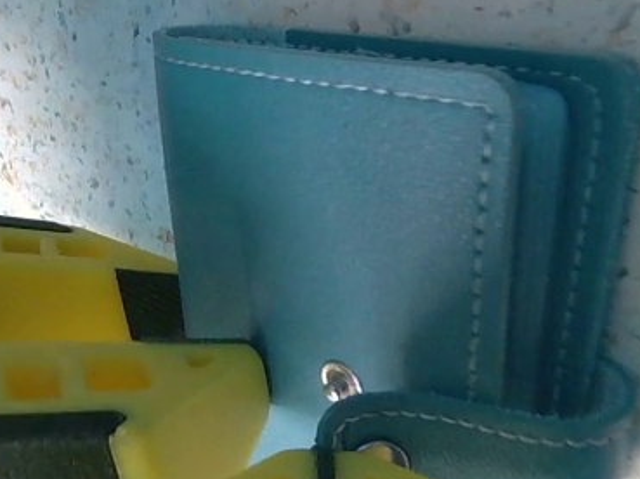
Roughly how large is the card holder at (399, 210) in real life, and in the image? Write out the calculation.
Actual span ~ 5.9 cm
Edge pixels: (386, 440), (401, 39)
Span in pixels = sqrt((401 - 386)**2 + (440 - 39)**2) = 401 px
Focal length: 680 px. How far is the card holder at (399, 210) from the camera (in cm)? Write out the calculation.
Depth = focal length * actual span / span in pixels = 680 * 5.9 / 401 = 10.0 cm
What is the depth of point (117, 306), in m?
0.14
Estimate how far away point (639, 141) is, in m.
0.08
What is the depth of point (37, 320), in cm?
13.5
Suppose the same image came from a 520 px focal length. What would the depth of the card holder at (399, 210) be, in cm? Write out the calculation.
Depth = focal length * actual span / span in pixels = 520 * 5.9 / 401 = 7.7 cm
